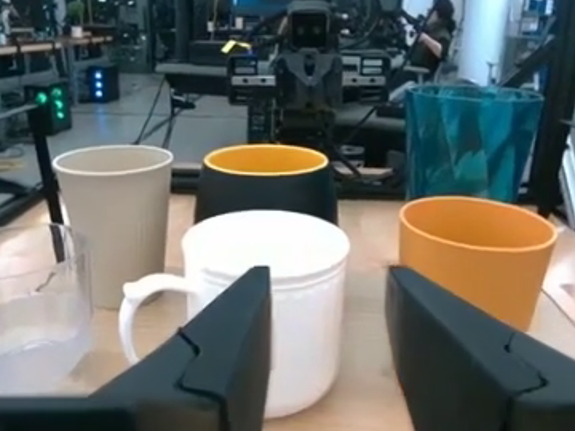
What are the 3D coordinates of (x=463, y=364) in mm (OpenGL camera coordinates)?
(24, -20, -71)

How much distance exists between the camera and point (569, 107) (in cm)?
71.7

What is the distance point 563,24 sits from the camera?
684mm

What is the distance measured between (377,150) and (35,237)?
0.880 m

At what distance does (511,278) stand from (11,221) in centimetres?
62.2

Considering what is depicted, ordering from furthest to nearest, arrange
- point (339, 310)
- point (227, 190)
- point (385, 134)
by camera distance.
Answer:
point (385, 134), point (227, 190), point (339, 310)

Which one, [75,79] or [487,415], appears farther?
[75,79]

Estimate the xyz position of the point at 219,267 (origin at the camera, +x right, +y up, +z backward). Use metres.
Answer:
(-0.033, -0.025, -0.250)

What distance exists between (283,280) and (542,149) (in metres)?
0.643

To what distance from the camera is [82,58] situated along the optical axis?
4618 mm

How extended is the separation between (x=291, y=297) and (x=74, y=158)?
22.1 cm

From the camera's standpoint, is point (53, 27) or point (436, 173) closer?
point (436, 173)

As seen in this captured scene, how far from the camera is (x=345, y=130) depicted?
3.657ft

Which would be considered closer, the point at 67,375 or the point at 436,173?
the point at 67,375

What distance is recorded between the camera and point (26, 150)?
12.553 feet

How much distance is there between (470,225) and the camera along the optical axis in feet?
0.994

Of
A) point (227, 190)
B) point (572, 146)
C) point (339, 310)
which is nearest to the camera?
point (339, 310)

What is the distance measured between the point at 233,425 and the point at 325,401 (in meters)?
0.239

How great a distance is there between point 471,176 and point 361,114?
821 millimetres

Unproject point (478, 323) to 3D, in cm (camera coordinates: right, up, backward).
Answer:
(2.9, -1.6, -7.8)

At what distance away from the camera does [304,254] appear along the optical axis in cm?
28.2

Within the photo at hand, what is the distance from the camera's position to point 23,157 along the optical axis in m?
3.723

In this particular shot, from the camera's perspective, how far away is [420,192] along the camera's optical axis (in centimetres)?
34.9
